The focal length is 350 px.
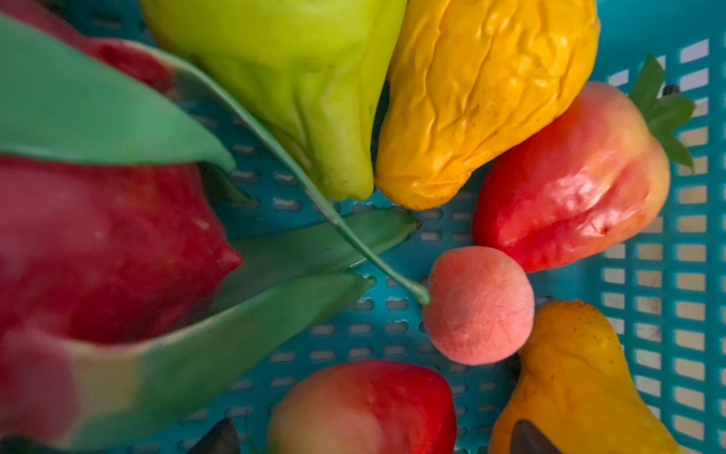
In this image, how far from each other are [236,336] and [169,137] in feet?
0.141

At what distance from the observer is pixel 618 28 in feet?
0.488

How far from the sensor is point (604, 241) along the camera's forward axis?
12.4 centimetres

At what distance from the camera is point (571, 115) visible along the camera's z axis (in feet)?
0.389

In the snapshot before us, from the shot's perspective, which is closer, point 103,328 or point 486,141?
point 103,328

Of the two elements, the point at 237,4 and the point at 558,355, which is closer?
the point at 237,4

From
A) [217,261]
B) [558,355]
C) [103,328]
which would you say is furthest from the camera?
[558,355]

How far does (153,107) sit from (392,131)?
0.238 feet

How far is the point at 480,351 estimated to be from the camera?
0.378ft

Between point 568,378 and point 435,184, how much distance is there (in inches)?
3.16

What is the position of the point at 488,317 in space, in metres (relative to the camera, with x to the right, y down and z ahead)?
(0.042, 0.028, 0.112)

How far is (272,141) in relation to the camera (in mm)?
83

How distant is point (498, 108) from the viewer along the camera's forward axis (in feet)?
0.347

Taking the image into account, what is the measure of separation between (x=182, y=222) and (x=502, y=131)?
0.311 ft

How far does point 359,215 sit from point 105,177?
0.085 metres

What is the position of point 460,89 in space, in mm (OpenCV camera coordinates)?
(29, -38, 104)

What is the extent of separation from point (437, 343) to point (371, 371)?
28 millimetres

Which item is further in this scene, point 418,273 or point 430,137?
point 418,273

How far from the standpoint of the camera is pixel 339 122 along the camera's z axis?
0.098m

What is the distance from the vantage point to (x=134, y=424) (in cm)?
6.7

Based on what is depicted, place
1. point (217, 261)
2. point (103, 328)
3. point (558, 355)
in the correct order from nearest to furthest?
point (103, 328) → point (217, 261) → point (558, 355)

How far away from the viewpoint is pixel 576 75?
101mm

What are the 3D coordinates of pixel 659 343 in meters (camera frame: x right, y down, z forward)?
(0.121, 0.044, 0.135)
